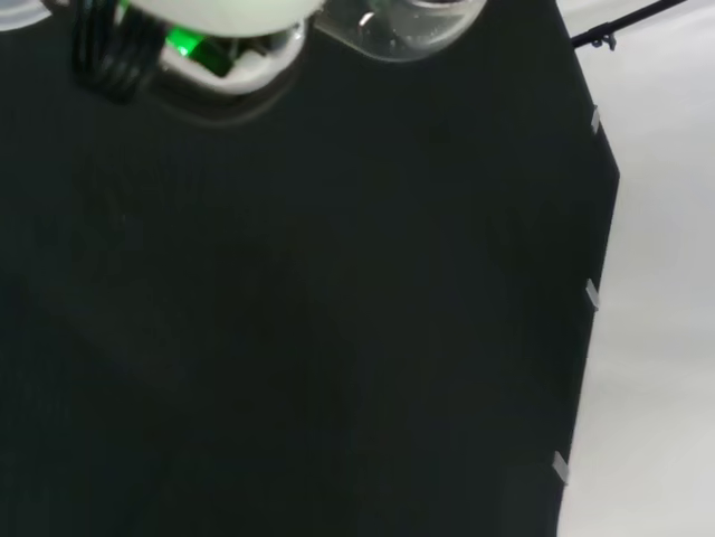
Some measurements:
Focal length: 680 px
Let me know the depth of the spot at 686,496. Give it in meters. 0.697
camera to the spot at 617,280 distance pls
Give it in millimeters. 927
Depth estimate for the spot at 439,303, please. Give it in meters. 0.595
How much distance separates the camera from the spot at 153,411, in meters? 0.355
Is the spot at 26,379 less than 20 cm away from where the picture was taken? No
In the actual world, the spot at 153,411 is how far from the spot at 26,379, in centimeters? 6.9
